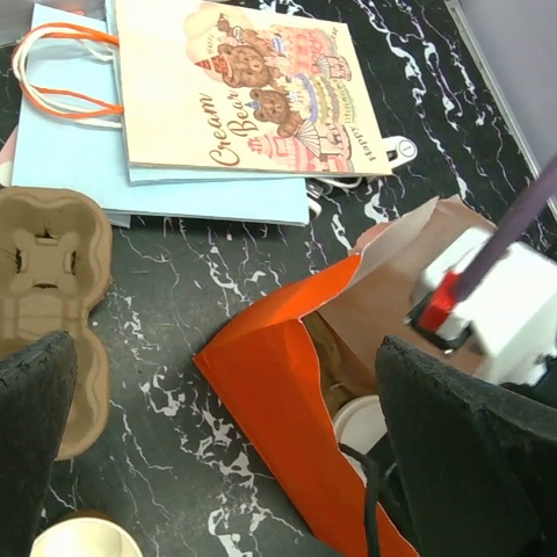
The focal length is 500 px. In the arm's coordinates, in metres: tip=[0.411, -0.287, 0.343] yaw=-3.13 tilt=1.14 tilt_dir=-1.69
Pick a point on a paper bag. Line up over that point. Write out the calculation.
Paper bag: at (325, 331)
Spot straight below the gripper: (131, 386)
Gap right in the picture ≈ 0.170 m
Gap up in the picture ≈ 0.051 m
Picture right, in the arm's axes = (cos(yaw), sin(yaw)) = (cos(-3.13), sin(-3.13)) = (-1.000, -0.012)
Picture up, in the arm's axes = (-sin(yaw), cos(yaw)) = (0.012, -1.000)
Move = gap right × picture right + gap up × picture up = 0.170 × (-1.000, -0.012) + 0.051 × (0.012, -1.000) = (-0.169, -0.053) m
New position = tip + move = (0.411, -0.287) + (-0.169, -0.053) = (0.242, -0.340) m
Distance to move = √((-0.169)² + (-0.053)²) = 0.177 m
Lined up to begin with (within 0.02 m)? 0.177 ≥ 0.02, so no
